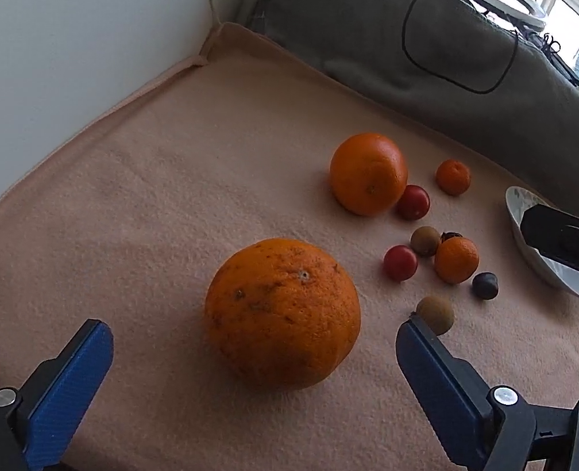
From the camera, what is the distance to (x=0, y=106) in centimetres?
13.3

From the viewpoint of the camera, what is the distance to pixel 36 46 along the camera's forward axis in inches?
5.40

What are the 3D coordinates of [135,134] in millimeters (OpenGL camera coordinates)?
(-120, 79, -251)

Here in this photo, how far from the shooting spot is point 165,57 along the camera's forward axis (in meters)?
0.300

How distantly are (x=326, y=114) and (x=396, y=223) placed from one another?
0.533ft

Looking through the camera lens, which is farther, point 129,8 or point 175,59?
point 175,59

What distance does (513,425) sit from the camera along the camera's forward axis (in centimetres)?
5.8

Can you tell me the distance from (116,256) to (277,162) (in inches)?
6.24

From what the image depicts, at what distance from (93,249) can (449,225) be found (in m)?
0.306

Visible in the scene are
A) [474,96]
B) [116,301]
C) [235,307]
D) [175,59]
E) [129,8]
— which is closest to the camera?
[235,307]

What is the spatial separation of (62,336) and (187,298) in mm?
69

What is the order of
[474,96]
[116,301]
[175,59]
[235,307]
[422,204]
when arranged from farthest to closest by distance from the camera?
[474,96] > [175,59] > [422,204] > [116,301] > [235,307]

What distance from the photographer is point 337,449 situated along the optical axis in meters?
0.151

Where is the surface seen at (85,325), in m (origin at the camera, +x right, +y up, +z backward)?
(-0.063, -0.029, -0.094)

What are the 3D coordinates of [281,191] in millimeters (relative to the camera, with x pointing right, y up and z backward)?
(-6, 33, -264)

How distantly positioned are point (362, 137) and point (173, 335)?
0.199 m

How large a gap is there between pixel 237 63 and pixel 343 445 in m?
0.405

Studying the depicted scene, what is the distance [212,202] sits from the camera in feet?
0.758

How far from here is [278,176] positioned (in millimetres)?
276

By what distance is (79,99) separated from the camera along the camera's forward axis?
0.206m

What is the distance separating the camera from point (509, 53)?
35.2 centimetres

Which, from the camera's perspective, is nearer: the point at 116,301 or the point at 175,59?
the point at 116,301

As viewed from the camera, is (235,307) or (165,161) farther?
(165,161)
